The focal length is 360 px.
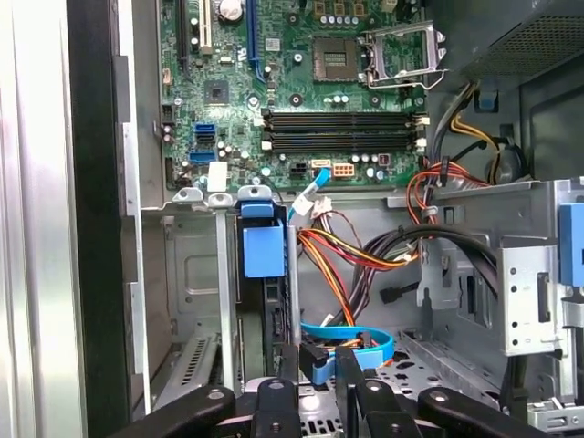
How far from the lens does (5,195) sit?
1.053ft

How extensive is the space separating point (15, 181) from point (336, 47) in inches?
12.42

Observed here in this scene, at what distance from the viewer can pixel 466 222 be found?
0.288 m

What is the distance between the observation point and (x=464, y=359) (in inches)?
11.63

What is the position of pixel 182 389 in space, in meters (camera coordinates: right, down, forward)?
(-0.068, 0.103, 0.222)

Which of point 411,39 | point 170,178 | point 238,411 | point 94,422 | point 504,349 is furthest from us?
point 411,39

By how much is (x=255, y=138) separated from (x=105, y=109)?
172 millimetres

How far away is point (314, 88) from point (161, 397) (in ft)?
0.902

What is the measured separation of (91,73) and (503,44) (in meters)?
0.270

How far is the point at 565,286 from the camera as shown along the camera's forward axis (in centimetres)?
20.2

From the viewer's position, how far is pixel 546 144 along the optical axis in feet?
1.101

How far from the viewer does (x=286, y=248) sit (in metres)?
0.198

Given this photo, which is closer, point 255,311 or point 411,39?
point 255,311

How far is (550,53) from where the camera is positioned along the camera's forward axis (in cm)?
27.9

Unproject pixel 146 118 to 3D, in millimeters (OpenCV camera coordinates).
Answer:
(-109, -79, 269)

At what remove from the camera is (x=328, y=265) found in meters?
0.277

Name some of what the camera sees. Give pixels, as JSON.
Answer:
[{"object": "blue flat cable", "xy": [369, 359]}]

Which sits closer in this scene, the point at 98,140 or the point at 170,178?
the point at 98,140
